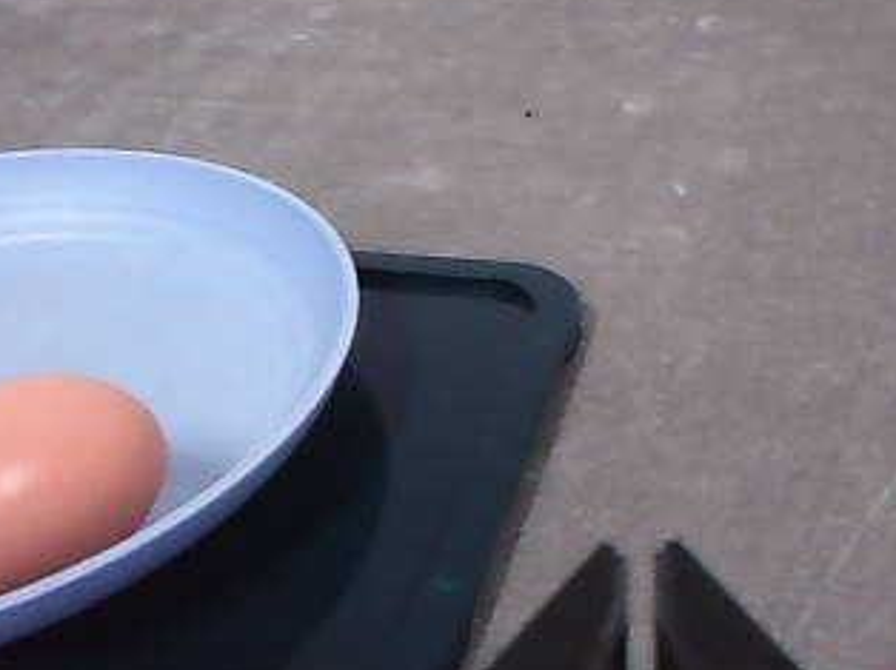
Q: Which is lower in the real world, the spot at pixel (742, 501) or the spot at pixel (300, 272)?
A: The spot at pixel (742, 501).
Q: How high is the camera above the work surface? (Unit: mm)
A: 212 millimeters.
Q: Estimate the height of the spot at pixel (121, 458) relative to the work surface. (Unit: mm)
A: 37 millimeters.
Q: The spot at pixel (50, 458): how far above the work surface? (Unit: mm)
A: 43 millimeters.
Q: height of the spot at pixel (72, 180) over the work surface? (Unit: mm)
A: 26 millimeters.
